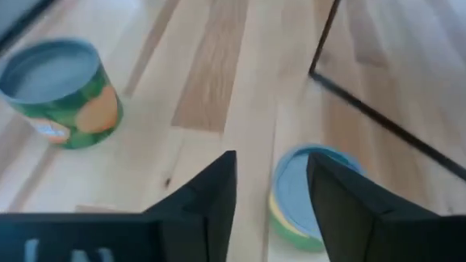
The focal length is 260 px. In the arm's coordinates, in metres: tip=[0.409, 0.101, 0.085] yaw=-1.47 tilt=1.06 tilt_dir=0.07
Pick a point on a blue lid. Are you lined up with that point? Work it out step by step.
Blue lid: at (290, 175)
Where the gripper would land if lowered vertically: (255, 232)
Gap right in the image ≈ 0.021 m
Gap up in the image ≈ 0.028 m
Image right, in the arm's axes = (cos(yaw), sin(yaw)) = (cos(-1.47), sin(-1.47)) = (0.101, -0.995)
Image up, in the arm's axes = (-sin(yaw), cos(yaw)) = (0.995, 0.101)
Move = gap right · image right + gap up · image up = 0.021 · (0.101, -0.995) + 0.028 · (0.995, 0.101) = (0.030, -0.018) m
New position = tip + move = (0.409, 0.101) + (0.030, -0.018) = (0.439, 0.083) m
Distance to move = √(0.030² + (-0.018)²) = 0.035 m
Lined up (within 0.02 m)? 0.035 ≥ 0.02, so no
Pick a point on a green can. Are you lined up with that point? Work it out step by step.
Green can: at (52, 82)
Where the gripper would land if lowered vertically: (255, 232)
Gap right in the image ≈ -0.147 m
Gap up in the image ≈ 0.081 m
Image right, in the arm's axes = (cos(yaw), sin(yaw)) = (cos(-1.47), sin(-1.47)) = (0.101, -0.995)
Image up, in the arm's axes = (-sin(yaw), cos(yaw)) = (0.995, 0.101)
Move = gap right · image right + gap up · image up = -0.147 · (0.101, -0.995) + 0.081 · (0.995, 0.101) = (0.066, 0.154) m
New position = tip + move = (0.409, 0.101) + (0.066, 0.154) = (0.475, 0.255) m
Distance to move = √(0.066² + 0.154²) = 0.168 m
Lined up (within 0.02 m)? 0.168 ≥ 0.02, so no
